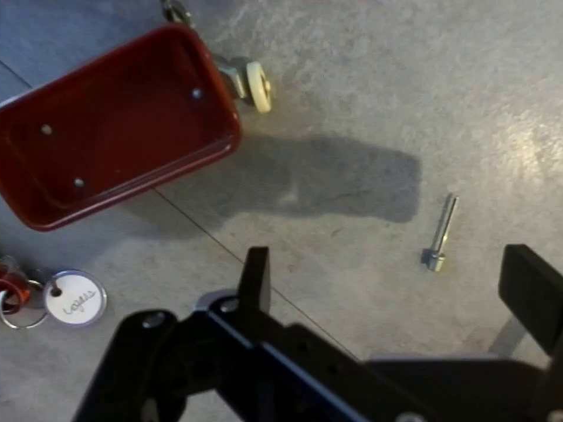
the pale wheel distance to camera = 176 mm
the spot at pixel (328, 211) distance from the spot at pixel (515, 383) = 133 mm
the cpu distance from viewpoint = No cpu in view
